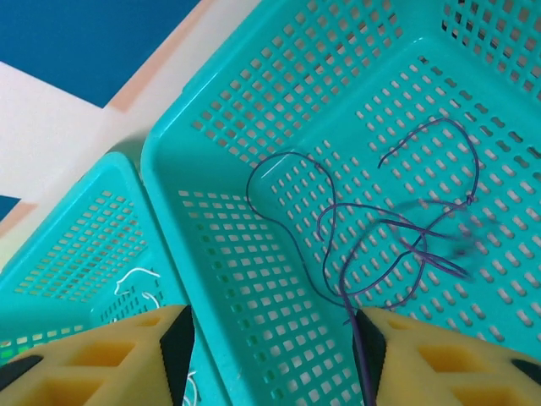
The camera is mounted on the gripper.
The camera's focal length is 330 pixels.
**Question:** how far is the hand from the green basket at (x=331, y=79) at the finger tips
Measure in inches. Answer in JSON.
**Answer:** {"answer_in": 8.8}

